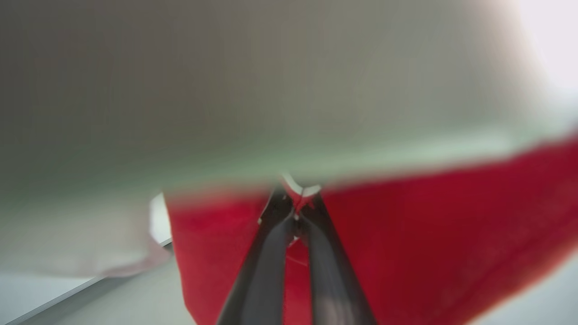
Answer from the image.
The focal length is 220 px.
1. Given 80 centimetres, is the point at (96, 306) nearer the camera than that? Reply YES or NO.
YES
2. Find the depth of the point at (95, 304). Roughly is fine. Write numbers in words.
fifty-three centimetres
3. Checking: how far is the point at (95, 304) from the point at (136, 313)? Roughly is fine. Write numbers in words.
eleven centimetres
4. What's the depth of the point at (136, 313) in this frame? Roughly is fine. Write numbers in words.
fifty-three centimetres
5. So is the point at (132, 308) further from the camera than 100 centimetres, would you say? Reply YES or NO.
NO
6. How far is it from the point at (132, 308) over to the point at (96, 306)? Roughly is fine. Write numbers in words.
nine centimetres
